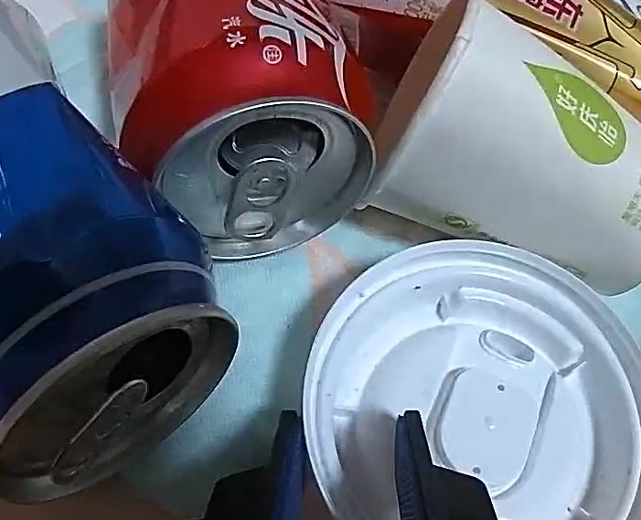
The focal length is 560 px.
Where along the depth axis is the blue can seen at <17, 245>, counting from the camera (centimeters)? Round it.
Around 7 centimeters.
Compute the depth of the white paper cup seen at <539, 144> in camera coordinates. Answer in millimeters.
Close to 124 millimeters.
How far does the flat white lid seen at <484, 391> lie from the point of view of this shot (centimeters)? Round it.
About 14 centimeters.
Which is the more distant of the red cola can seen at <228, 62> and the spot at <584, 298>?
The spot at <584, 298>.
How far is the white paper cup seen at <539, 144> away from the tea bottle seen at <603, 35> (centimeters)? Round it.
7 centimeters
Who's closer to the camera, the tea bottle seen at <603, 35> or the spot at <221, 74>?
Should be the spot at <221, 74>.
